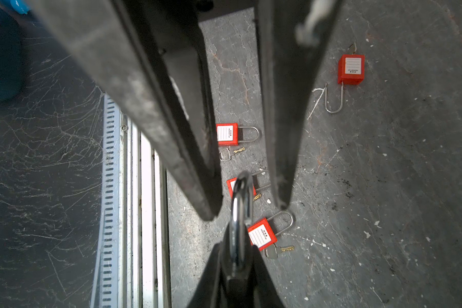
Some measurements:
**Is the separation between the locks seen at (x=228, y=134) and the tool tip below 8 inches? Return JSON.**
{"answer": false}

